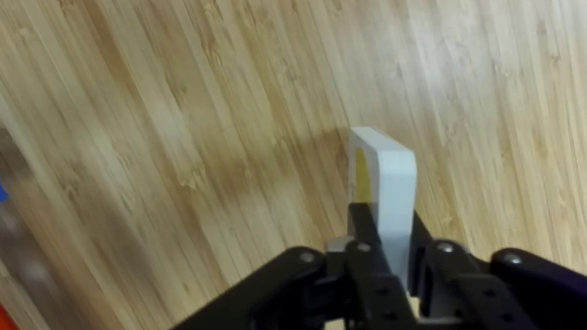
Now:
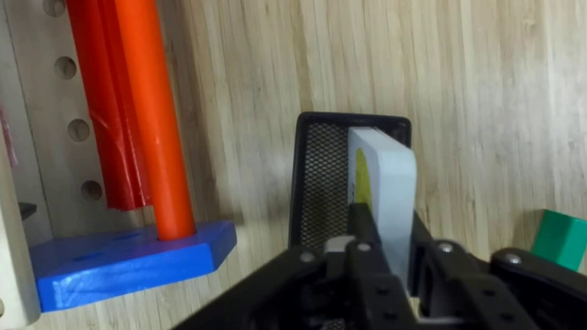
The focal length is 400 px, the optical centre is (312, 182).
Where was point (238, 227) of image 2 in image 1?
out of view
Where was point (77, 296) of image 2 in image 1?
out of view
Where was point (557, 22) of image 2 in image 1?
[470, 212]
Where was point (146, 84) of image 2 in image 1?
out of view
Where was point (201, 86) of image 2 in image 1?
out of view
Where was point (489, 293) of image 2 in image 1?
on the gripper
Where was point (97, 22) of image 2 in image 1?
out of view
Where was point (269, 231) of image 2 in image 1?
out of view
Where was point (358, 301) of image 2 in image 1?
on the gripper
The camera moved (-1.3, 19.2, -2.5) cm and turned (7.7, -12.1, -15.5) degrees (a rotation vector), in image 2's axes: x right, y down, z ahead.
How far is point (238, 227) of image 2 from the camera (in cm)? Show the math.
Same point in image 1: out of view, so can't triangulate
Estimated depth ≈ 27.9 cm
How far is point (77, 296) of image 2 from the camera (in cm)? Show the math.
Same point in image 1: out of view, so can't triangulate
Estimated depth ≈ 17.6 cm
